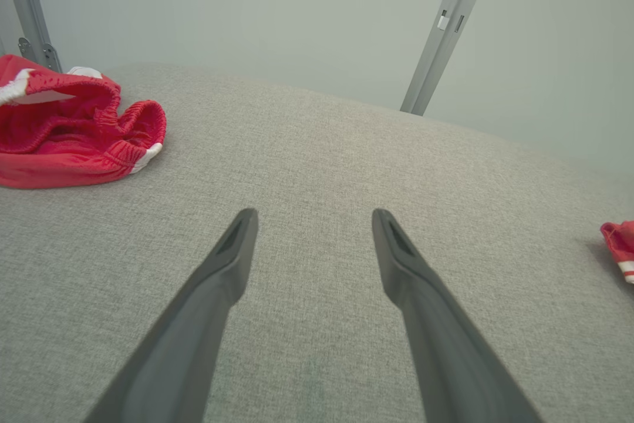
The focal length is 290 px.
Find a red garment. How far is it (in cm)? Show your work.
Pixel: (33, 133)
Edges: (39, 187), (58, 73)
Span in the image = √((58 − 39)² + (187 − 73)²) = 116 px
True span ≈ 7.9 cm
Depth = focal length × true span / span in the image = 290 × 7.9 / 116 = 19.8 cm
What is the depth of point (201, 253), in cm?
18.3
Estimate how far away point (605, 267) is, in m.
0.239
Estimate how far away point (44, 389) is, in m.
0.123
